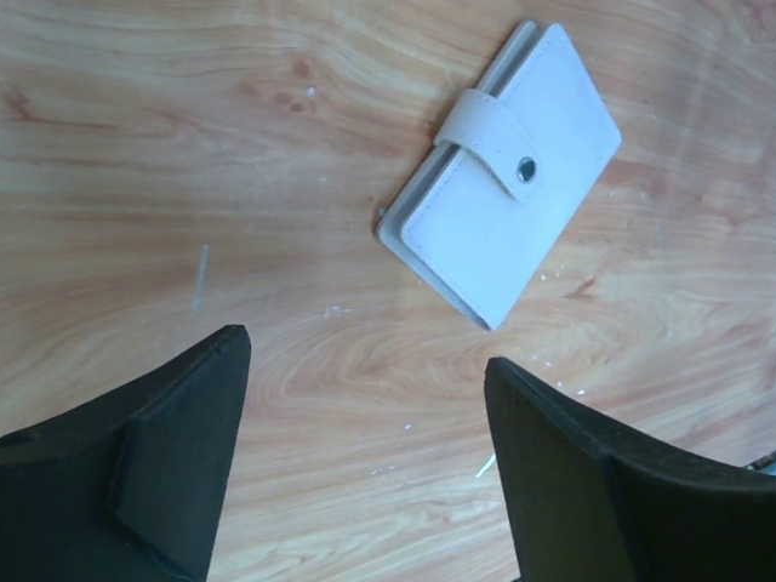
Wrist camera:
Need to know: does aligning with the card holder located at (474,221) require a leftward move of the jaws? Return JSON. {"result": false}
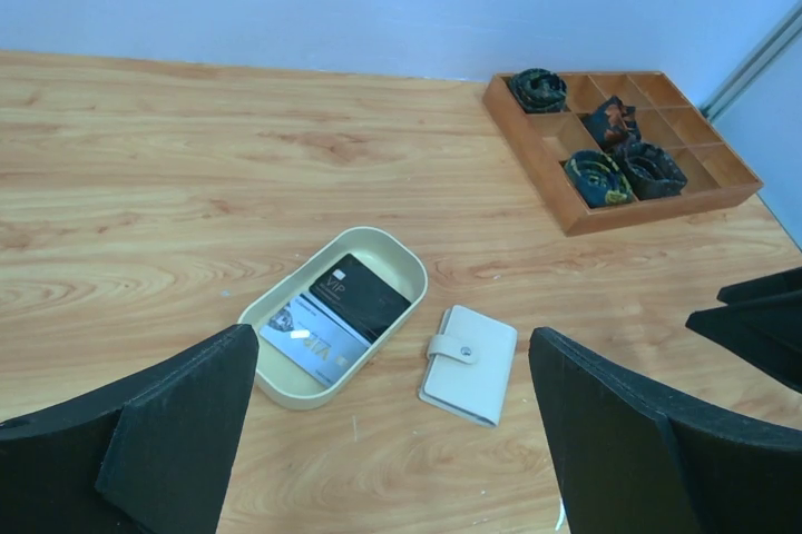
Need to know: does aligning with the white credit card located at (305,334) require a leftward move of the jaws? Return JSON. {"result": true}
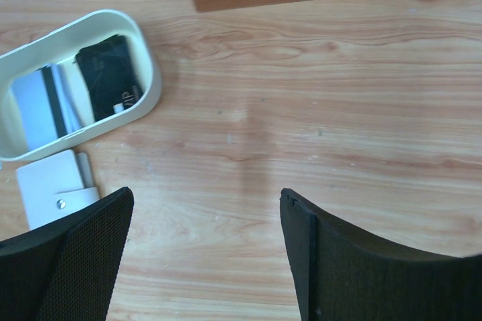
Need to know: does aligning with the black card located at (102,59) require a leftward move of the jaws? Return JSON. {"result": true}
